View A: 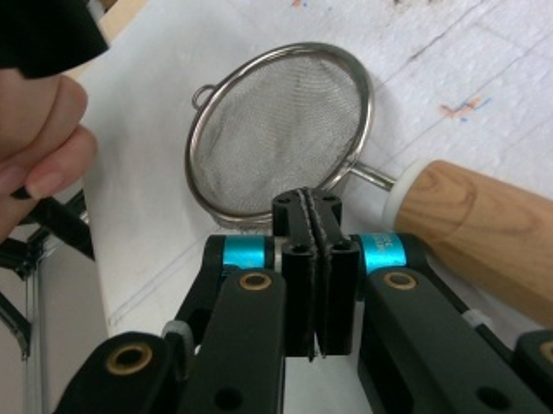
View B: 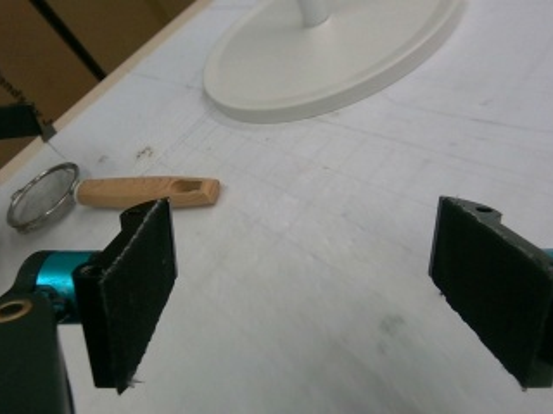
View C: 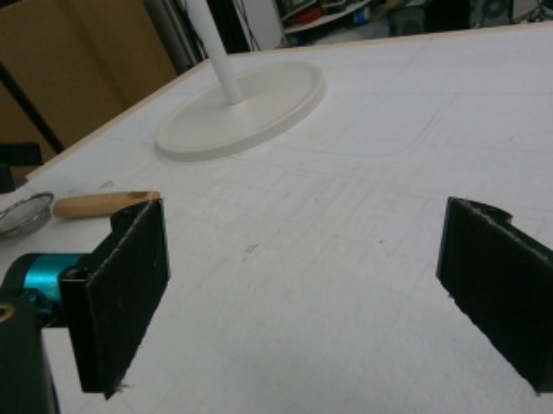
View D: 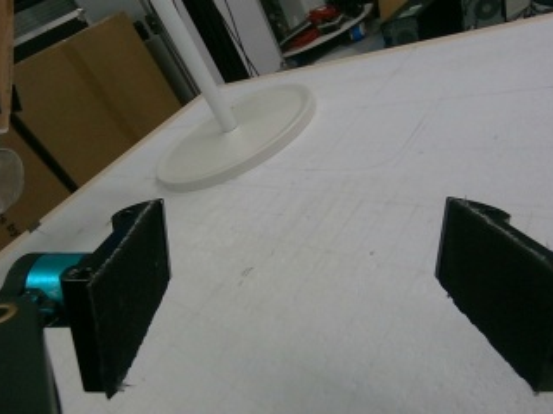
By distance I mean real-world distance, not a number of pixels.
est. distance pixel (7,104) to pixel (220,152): 20 centimetres
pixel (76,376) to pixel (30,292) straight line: 22 centimetres
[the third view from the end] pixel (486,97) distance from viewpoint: 20 centimetres
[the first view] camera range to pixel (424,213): 9 centimetres
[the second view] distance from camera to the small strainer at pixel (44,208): 32 centimetres
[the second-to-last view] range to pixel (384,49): 45 centimetres
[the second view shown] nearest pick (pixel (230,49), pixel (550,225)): pixel (550,225)
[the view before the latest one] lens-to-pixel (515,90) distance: 29 centimetres
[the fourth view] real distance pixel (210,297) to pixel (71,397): 11 centimetres
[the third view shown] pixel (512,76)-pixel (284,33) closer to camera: pixel (512,76)
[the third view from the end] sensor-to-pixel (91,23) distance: 156 centimetres
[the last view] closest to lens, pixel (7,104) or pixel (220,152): pixel (7,104)
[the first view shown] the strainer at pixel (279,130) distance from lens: 14 centimetres
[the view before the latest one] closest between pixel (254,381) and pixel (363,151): pixel (254,381)
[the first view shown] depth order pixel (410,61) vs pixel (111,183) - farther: pixel (111,183)
